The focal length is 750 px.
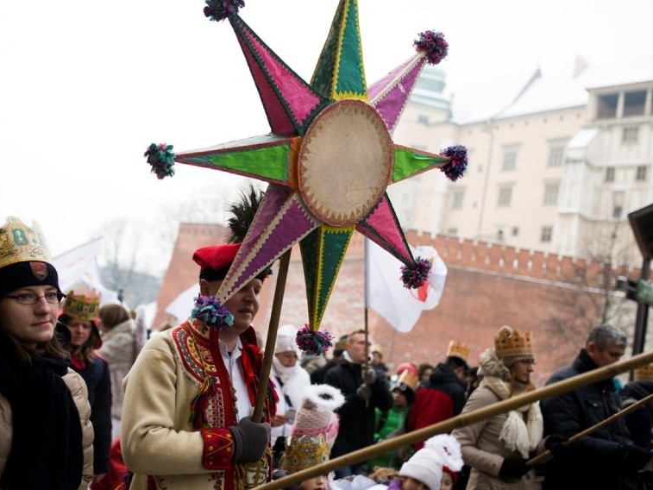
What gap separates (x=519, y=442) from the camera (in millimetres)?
4514

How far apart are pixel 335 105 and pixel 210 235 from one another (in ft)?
130

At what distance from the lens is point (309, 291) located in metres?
2.76

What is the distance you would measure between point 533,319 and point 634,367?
116 ft

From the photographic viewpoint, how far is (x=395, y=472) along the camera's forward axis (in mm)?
4441

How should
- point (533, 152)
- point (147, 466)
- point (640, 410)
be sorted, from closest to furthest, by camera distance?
1. point (147, 466)
2. point (640, 410)
3. point (533, 152)

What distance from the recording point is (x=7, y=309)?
2440mm

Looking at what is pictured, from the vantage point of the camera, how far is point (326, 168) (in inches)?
103

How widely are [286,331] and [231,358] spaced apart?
150 inches

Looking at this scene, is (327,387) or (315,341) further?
(327,387)

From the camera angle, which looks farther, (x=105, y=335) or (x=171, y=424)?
(x=105, y=335)

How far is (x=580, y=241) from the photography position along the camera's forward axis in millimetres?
50494

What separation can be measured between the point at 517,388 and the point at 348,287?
34.2 meters

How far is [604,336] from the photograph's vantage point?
468 cm

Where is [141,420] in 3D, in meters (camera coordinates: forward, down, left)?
(2.38, 0.56, 0.59)

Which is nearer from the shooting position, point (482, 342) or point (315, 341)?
point (315, 341)

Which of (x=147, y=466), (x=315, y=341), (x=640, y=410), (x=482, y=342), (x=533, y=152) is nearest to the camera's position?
(x=147, y=466)

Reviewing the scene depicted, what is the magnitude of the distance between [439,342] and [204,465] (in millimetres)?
34401

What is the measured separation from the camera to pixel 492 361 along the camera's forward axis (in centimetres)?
478

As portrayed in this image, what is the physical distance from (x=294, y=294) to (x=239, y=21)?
35900 mm

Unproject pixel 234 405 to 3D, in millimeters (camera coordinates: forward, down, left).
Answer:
(2581, 555, 319)

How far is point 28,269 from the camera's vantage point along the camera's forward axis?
250 cm

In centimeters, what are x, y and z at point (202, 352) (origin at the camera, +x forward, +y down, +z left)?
(259, 37, 43)
